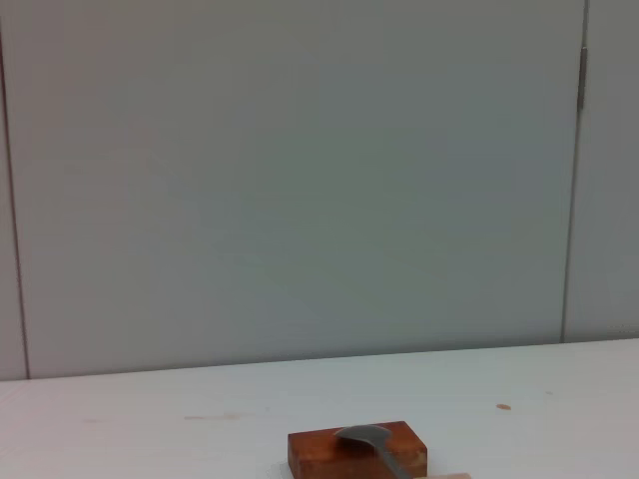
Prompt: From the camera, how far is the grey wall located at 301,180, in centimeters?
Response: roughly 42.3 cm

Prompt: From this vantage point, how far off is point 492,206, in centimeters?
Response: roughly 45.6 cm

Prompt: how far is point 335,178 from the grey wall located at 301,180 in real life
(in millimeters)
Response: roughly 25 mm

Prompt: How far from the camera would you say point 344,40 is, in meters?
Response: roughly 0.408 m

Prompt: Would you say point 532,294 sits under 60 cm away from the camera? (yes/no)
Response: yes

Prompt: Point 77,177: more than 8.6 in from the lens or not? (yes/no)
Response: yes

